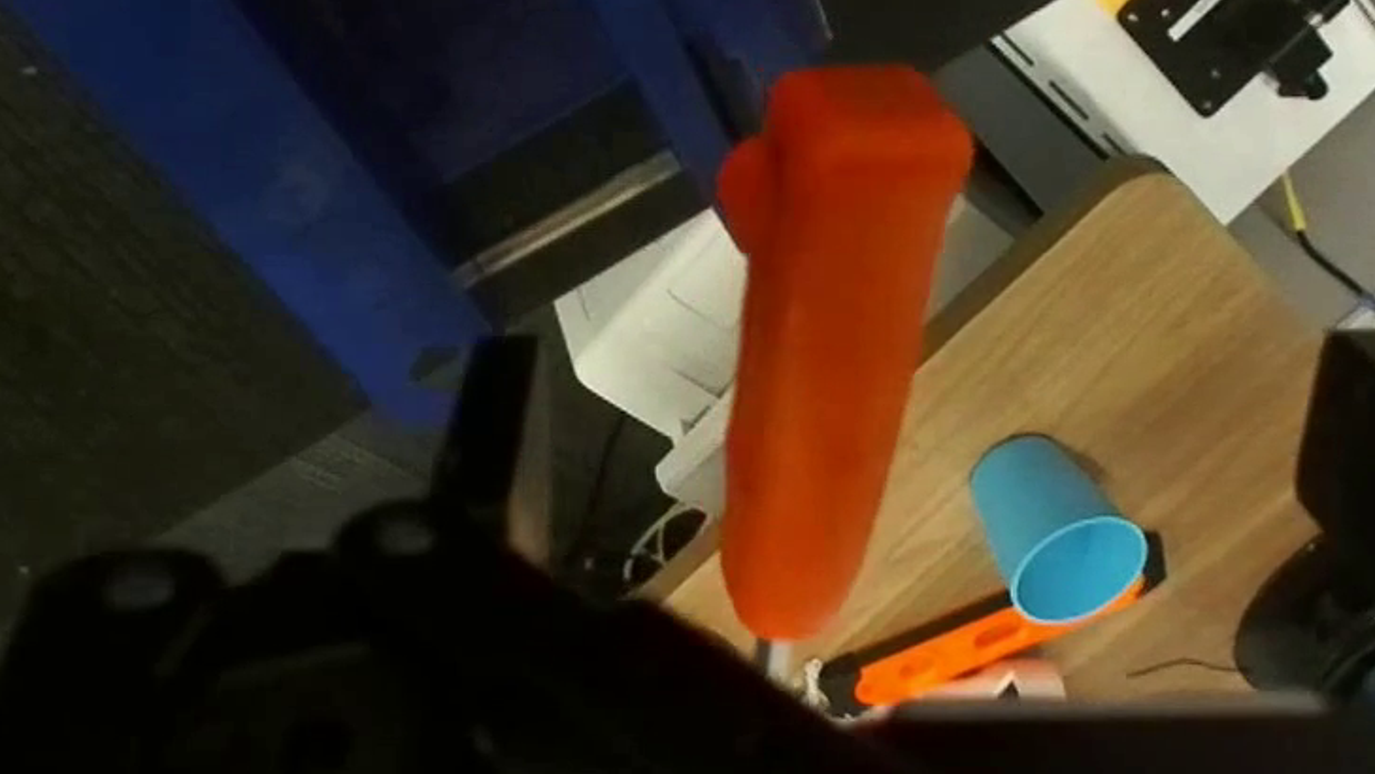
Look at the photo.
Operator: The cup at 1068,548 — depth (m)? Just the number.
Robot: 0.754
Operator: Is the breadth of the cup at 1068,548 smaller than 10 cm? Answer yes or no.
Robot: Yes
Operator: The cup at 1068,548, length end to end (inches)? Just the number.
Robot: 4.1
